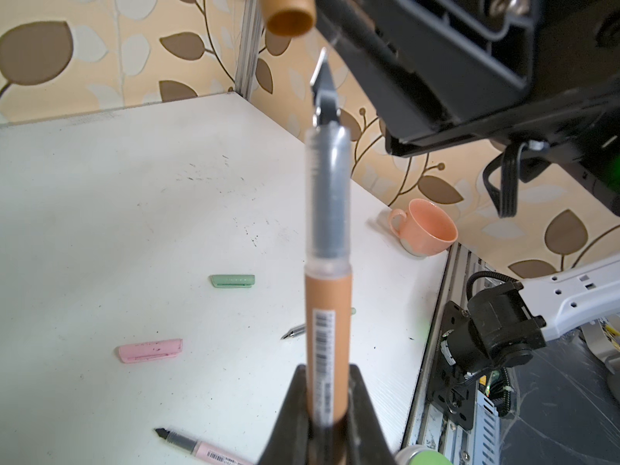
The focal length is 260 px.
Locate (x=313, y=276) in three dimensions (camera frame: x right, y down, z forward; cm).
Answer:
(0.1, 1.0, 6.2)

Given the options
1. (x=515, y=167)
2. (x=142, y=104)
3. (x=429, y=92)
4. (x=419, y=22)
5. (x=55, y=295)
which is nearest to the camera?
(x=419, y=22)

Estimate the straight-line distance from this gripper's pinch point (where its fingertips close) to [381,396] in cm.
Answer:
30.7

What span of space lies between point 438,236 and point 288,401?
0.553m

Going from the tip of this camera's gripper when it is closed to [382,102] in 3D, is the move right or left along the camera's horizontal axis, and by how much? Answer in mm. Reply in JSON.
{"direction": "right", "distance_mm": 22}

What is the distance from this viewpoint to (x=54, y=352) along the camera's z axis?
0.275 m

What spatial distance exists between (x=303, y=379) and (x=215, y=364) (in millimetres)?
269

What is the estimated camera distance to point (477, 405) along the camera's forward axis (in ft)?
1.224

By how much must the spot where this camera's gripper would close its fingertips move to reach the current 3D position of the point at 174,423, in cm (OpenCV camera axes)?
(-13.8, 12.6, 17.2)

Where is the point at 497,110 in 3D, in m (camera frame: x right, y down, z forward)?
(0.061, -0.037, 0.080)

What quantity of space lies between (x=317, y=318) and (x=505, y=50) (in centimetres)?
9.1

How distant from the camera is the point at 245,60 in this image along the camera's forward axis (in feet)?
2.404

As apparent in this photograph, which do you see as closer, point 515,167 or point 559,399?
point 515,167

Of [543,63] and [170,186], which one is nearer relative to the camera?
[543,63]

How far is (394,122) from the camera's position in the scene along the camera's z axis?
0.104 metres

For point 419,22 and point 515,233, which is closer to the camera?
point 419,22

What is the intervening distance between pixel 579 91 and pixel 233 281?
370 mm

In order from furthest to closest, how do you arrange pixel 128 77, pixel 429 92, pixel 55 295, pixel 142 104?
pixel 142 104 → pixel 128 77 → pixel 55 295 → pixel 429 92

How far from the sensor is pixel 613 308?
0.264 metres

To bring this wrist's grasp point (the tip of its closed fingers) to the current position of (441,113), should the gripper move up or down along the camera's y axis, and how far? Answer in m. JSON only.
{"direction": "up", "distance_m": 0.092}

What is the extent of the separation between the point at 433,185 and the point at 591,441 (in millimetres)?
516

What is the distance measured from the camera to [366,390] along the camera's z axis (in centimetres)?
7.7

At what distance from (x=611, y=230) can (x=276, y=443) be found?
2.430 feet

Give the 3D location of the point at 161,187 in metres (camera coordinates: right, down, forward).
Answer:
(-0.243, -0.070, 0.449)

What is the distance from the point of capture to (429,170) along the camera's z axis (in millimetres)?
617

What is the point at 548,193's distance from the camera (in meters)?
0.507

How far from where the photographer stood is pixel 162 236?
393 millimetres
